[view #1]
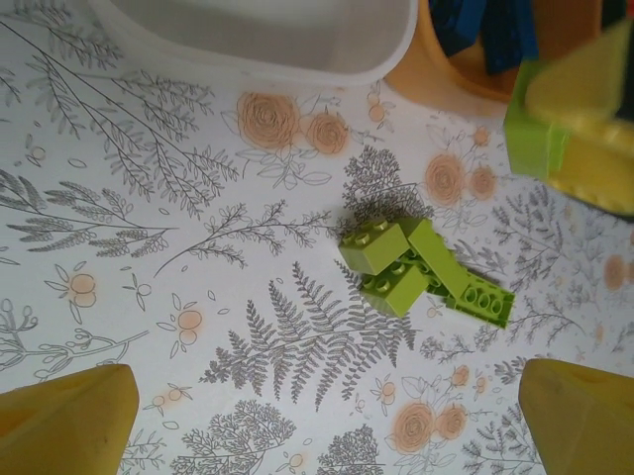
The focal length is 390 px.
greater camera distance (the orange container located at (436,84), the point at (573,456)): the orange container located at (436,84)
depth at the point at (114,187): 20 cm
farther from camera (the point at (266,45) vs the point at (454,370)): the point at (454,370)
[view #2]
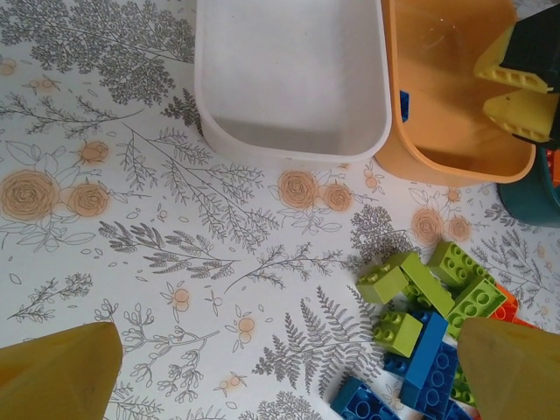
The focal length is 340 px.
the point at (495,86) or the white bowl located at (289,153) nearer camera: the white bowl located at (289,153)
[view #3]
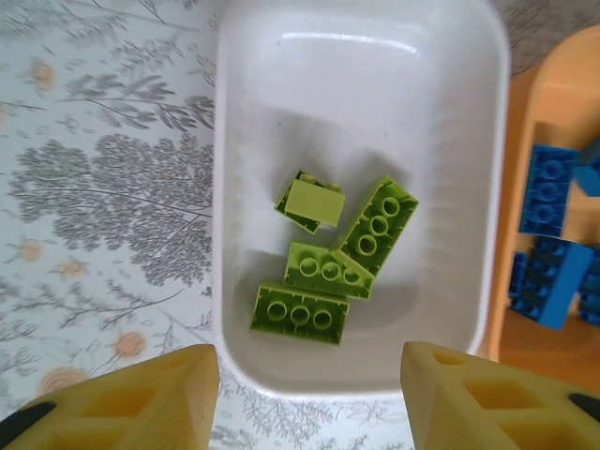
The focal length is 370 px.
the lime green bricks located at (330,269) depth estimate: 26 cm
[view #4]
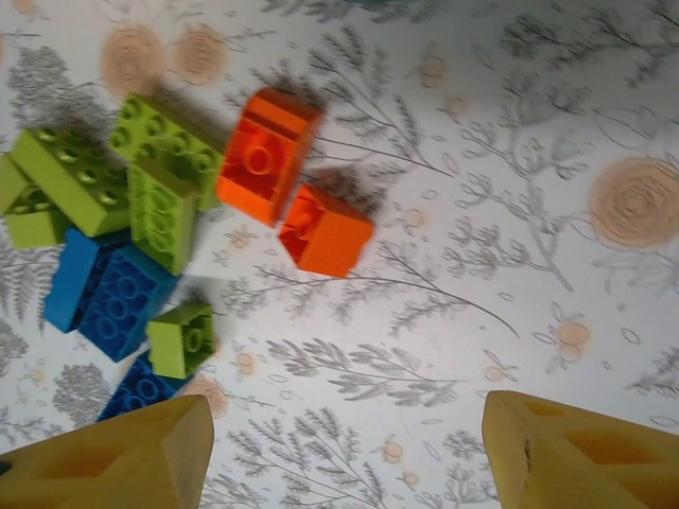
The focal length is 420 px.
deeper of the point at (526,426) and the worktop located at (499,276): the worktop located at (499,276)
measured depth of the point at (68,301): 23 cm
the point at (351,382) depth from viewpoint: 23 cm
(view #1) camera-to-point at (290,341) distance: 25 cm
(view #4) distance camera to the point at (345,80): 20 cm
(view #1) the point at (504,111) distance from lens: 25 cm
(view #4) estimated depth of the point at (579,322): 19 cm
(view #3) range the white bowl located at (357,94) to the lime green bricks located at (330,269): 13 cm
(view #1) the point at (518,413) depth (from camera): 35 cm
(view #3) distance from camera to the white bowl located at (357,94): 26 cm
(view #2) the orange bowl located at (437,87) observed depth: 40 cm
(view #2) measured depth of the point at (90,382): 8 cm
